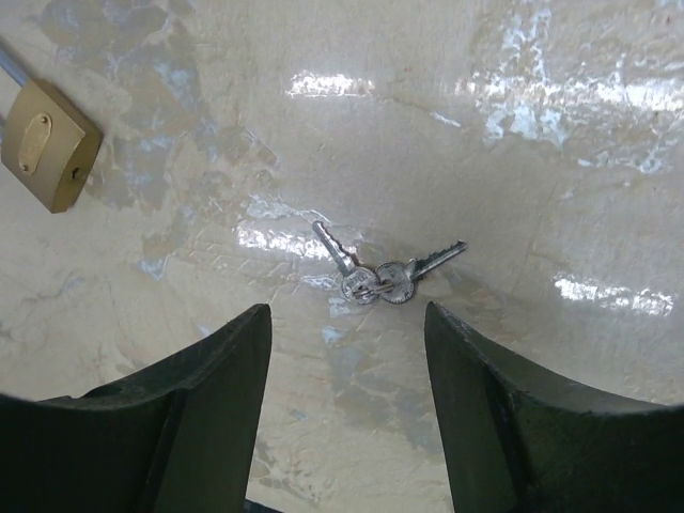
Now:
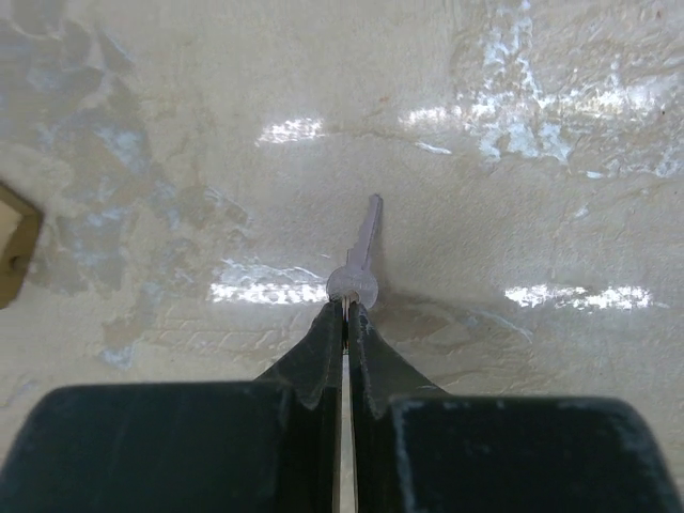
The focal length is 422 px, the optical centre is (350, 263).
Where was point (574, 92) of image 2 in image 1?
[579, 84]
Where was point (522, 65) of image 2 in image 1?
[535, 53]
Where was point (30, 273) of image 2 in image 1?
[87, 184]
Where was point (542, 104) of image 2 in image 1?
[548, 91]
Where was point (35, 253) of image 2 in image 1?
[93, 168]
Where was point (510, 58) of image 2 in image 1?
[526, 45]
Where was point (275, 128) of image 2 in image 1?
[309, 83]
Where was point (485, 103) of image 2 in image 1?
[497, 84]
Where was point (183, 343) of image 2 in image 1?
[208, 263]
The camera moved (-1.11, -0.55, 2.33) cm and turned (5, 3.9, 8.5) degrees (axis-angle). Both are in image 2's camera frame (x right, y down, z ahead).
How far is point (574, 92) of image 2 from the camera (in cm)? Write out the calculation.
In image 1: (579, 84)
Lens distortion: small
Corrected for the turn = (579, 84) rotated by (-5, -3.9, -8.5) degrees = (512, 103)
Disparity in x = 512 - 574 = -62 px
Pixels from centre = 512 - 350 = 162 px
Depth = (focal length * move right - pixels from centre * move ahead) / disparity = (422 * (-1.11) - 162 * 2.33) / (-62) = (-468.42 - 377.46) / (-62) = -845.88 / (-62) = 13.6 cm
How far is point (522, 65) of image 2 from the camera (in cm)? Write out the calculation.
In image 1: (535, 53)
Lens distortion: small
Corrected for the turn = (535, 53) rotated by (-5, -3.9, -8.5) degrees = (467, 80)
Disparity in x = 467 - 522 = -55 px
Pixels from centre = 467 - 350 = 117 px
Depth = (focal length * move right - pixels from centre * move ahead) / disparity = (422 * (-1.11) - 117 * 2.33) / (-55) = (-468.42 - 272.61) / (-55) = -741.03 / (-55) = 13.5 cm
